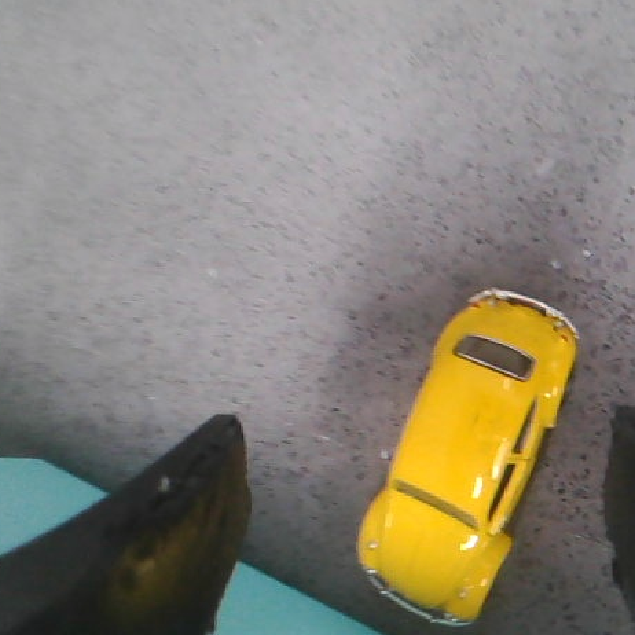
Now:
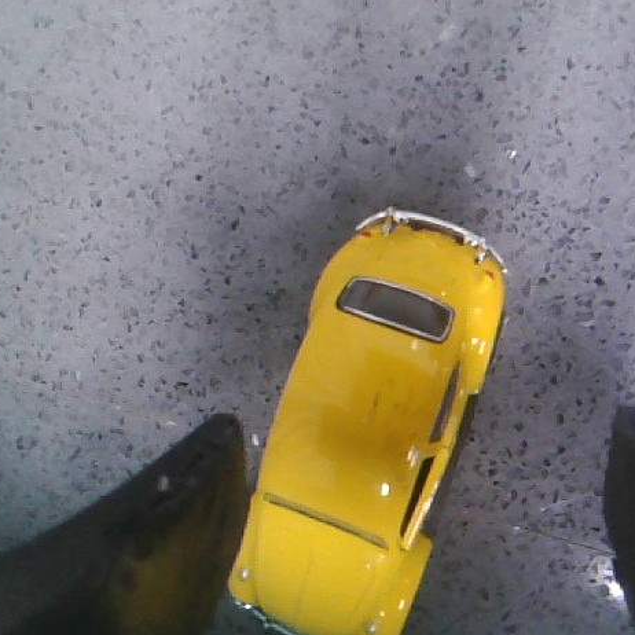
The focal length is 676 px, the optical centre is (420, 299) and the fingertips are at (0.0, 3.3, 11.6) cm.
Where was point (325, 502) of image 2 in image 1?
[435, 491]
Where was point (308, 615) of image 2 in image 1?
[416, 580]
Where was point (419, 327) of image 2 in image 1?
[510, 370]
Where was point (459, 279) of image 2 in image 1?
[541, 340]
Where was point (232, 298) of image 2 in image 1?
[376, 349]
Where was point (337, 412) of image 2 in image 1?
[447, 426]
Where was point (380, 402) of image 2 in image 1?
[478, 419]
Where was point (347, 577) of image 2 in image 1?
[446, 550]
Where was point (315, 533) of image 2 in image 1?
[426, 515]
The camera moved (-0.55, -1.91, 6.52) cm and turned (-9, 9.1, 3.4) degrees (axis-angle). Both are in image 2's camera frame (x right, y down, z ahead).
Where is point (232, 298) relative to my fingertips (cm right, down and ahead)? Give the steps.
In image 1: (376, 349)
Lens distortion: small
Corrected for the turn = (376, 349) rotated by (9, -9.1, -3.4) degrees = (266, 248)
Shift in y = 248 - 298 = -50 px
Pixels from centre = 248 - 299 = -51 px
Depth = (focal length × move down - pixels from centre × move ahead) / shift = (676 × (-1.91) - (-51) × 6.52) / (-50) = (-1291.16 - (-332.52)) / (-50) = -958.64 / (-50) = 19.2 cm
Right of the camera = (x - centre x) × depth / focal length = (232 - 420) × 19.2 / 676 = -5.3 cm
Down from the camera = (y - centre y) × depth / focal length = (298 - 299) × 19.2 / 676 = 0.0 cm
From the fingertips = (right, down, depth) - fingertips = (-5.3, 0.0, 19.2) - (0.0, 3.3, 11.6) = (-5.3, -3.3, 7.6) cm
Would closing now pinch that exact spot? no
